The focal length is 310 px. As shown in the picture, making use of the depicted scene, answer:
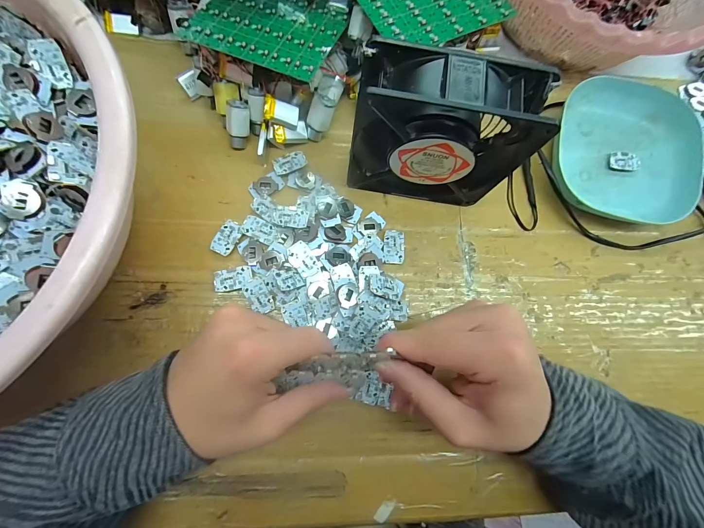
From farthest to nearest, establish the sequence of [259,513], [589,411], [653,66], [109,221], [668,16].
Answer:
[653,66]
[668,16]
[259,513]
[589,411]
[109,221]

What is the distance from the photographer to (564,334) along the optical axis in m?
0.273

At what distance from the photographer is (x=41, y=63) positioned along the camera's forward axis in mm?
202

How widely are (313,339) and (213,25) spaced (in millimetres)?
248

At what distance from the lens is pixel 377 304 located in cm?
24.7

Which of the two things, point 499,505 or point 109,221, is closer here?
point 109,221

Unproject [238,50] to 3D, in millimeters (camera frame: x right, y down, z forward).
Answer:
(-84, -158, 229)

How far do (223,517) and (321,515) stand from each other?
70 mm

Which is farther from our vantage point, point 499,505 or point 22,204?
point 499,505

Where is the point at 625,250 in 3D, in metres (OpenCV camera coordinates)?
(0.261, -0.013, 0.296)

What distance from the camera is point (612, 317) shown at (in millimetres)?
280

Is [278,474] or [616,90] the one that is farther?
[616,90]

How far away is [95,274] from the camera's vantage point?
0.156m

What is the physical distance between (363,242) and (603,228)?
237 mm

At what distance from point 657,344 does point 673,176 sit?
161 mm

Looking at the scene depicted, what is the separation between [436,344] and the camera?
0.547 feet

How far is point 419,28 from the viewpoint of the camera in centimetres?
24.7

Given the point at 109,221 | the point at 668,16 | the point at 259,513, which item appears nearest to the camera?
the point at 109,221

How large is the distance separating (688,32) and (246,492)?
0.507 metres

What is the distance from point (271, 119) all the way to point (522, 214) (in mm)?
246

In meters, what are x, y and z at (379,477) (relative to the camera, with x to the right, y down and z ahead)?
(0.021, 0.163, 0.237)

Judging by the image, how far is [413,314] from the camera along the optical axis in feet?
0.866

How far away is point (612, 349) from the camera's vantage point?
0.274 meters
